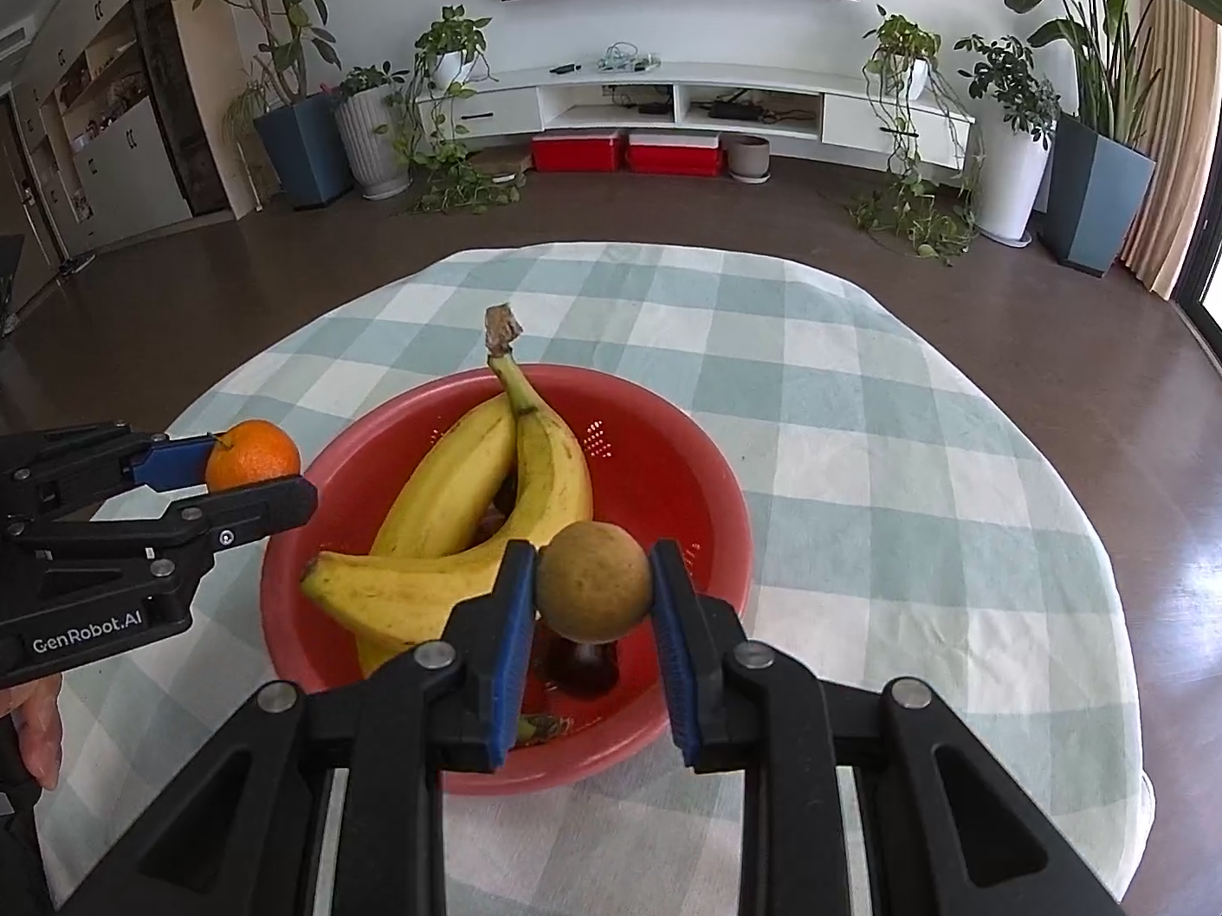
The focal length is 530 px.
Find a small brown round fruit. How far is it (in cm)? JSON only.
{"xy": [595, 572], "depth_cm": 10.6}
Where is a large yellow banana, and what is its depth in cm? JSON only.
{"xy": [397, 600], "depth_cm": 13.6}
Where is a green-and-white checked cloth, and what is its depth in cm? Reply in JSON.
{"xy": [922, 541], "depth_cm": 22.6}
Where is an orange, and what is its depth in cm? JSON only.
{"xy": [253, 451], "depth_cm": 15.5}
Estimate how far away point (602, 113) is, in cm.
179.7
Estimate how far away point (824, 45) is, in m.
1.46
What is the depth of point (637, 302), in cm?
39.3
